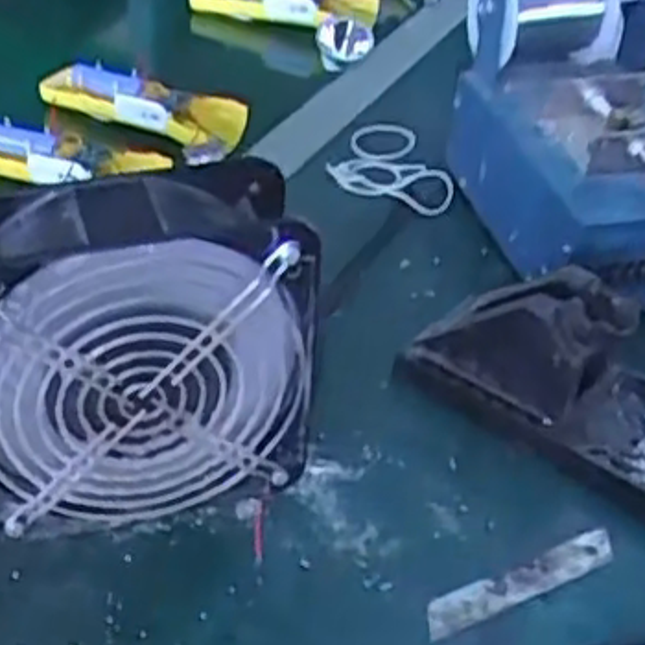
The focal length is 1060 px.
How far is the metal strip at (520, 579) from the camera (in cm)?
46.3
